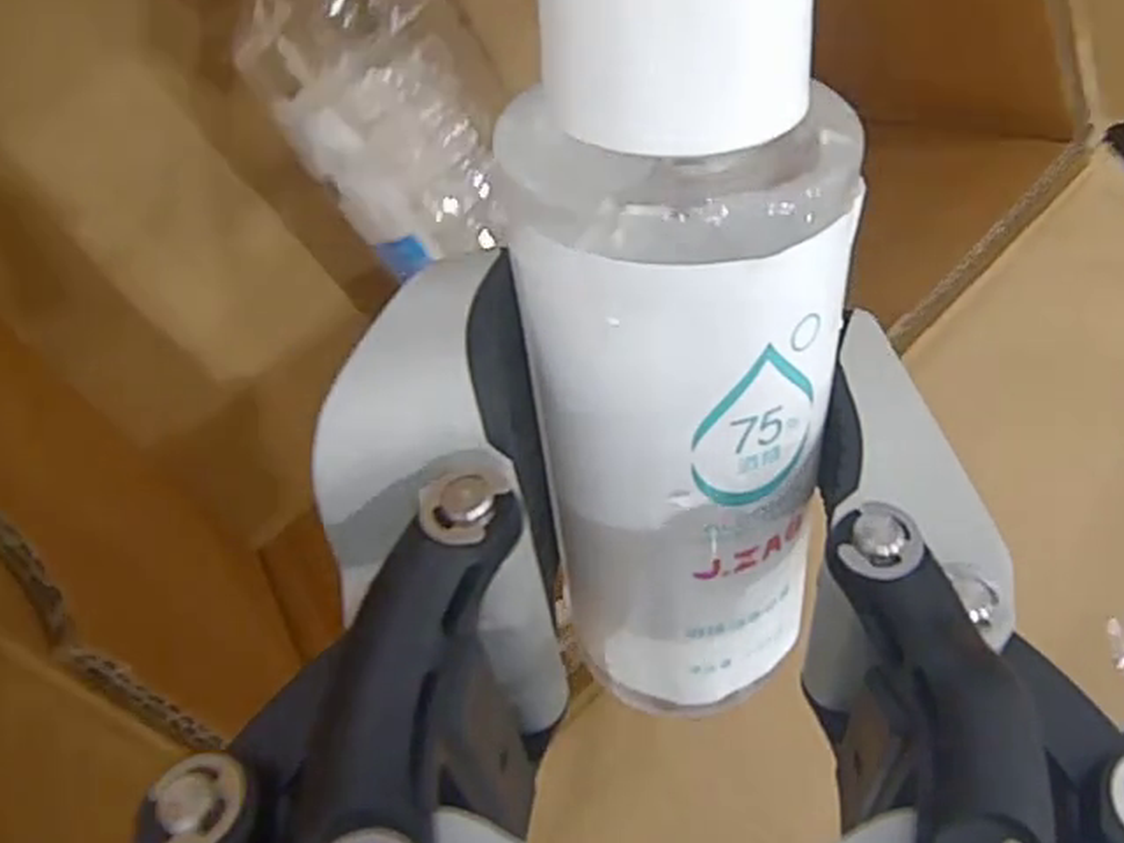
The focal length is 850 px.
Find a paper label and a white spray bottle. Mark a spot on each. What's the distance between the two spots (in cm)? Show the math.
Paper label: pixel (683, 382), depth ≈ 9.7 cm
White spray bottle: pixel (683, 189), depth ≈ 8.8 cm
Difference in the image plane ≈ 2.1 cm
Depth difference = 9.7 - 8.8 = 0.9 cm
Straight-line distance = √(difference in the image plane² + depth difference²) = √(2.1² + 0.9²) = 2.3 cm
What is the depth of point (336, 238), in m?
0.297
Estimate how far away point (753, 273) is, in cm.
9.0
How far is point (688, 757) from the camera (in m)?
0.206
